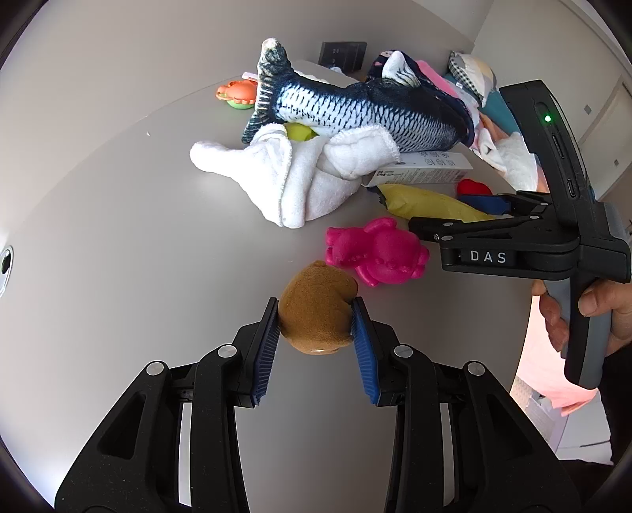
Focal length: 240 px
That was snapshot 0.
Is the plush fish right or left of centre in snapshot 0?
Right.
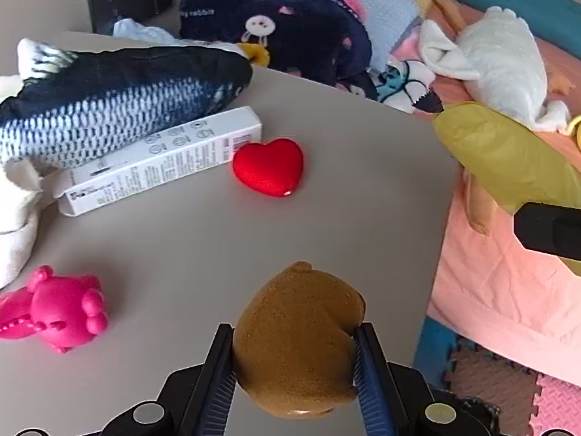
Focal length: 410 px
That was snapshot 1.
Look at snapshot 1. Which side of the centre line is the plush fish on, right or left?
Left.
